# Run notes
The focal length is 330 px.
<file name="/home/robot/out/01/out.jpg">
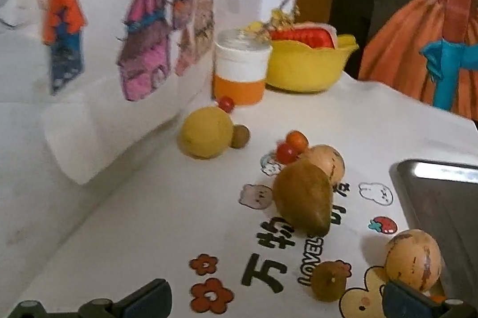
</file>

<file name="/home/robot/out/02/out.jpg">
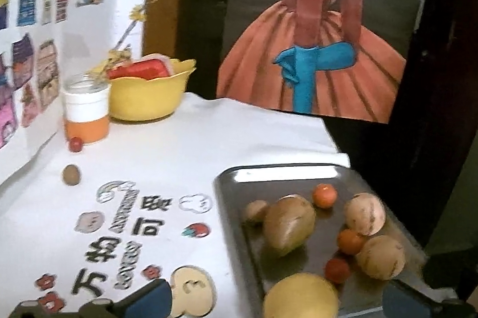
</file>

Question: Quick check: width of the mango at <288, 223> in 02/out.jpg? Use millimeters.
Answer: 62

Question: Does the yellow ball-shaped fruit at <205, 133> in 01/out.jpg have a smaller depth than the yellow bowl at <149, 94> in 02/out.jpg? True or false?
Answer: true

